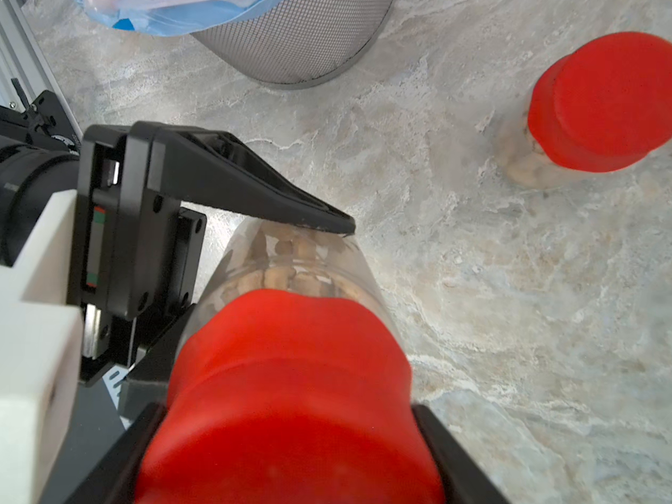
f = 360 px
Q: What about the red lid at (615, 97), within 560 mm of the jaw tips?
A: yes
